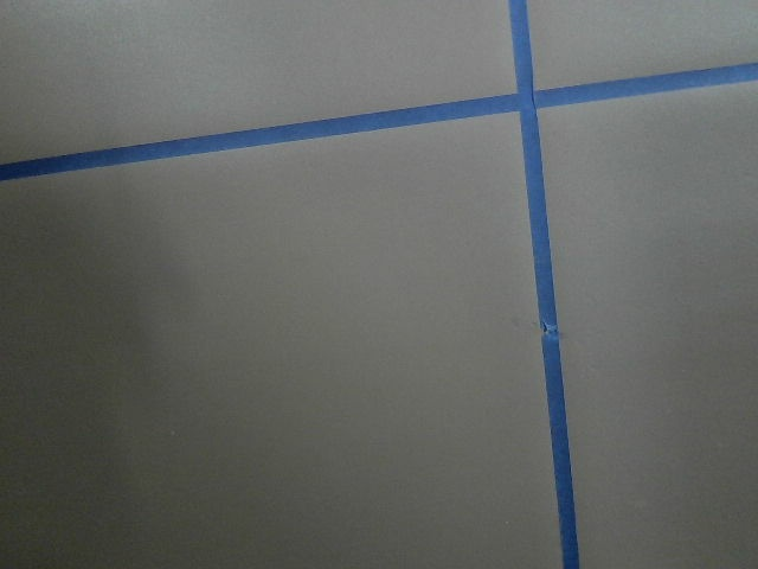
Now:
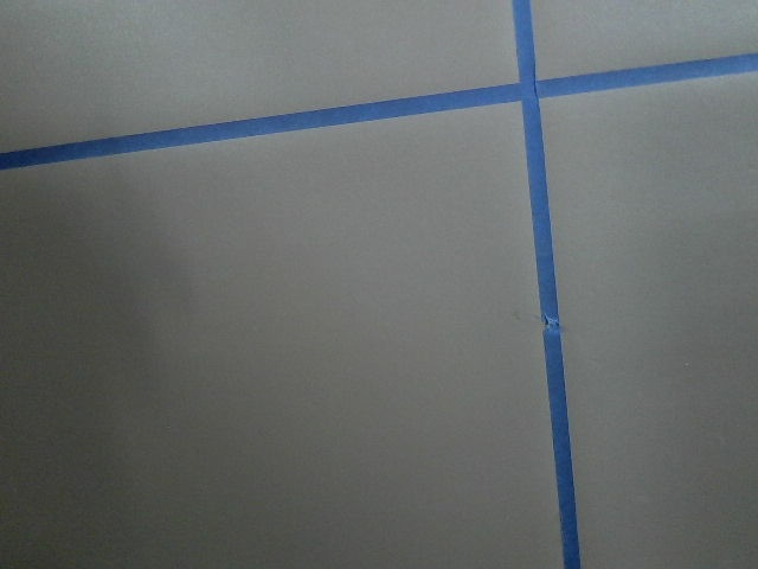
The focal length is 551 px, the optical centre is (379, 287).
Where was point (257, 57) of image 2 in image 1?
[260, 69]
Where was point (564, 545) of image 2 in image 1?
[563, 550]
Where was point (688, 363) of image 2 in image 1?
[686, 369]
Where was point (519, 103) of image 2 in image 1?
[517, 113]
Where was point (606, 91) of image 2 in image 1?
[603, 101]
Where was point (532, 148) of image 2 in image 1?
[530, 157]
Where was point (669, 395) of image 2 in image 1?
[667, 400]
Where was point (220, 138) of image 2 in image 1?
[223, 148]
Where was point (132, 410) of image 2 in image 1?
[136, 416]
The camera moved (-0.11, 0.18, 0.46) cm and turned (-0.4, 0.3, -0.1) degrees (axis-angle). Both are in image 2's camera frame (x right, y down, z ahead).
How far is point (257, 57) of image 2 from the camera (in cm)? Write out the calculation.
Match in image 1: (260, 69)
Lens distortion: small
With the camera's turn undone = (260, 69) rotated by (0.4, -0.3, 0.1) degrees = (257, 64)
Shift in y = 64 - 57 = 7 px, too small to triangulate
Depth ~ 32.4 cm
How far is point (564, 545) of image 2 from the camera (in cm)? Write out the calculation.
Match in image 1: (563, 550)
Lens distortion: small
With the camera's turn undone = (563, 550) rotated by (0.4, -0.3, 0.1) degrees = (559, 545)
Shift in x = 559 - 564 = -5 px, too small to triangulate
Depth ~ 33.6 cm
